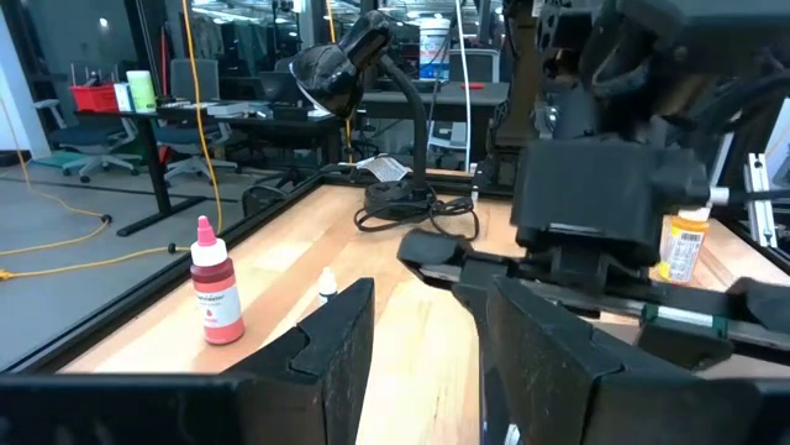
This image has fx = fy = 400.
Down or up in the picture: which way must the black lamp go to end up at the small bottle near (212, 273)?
down
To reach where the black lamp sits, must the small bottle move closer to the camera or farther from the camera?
farther
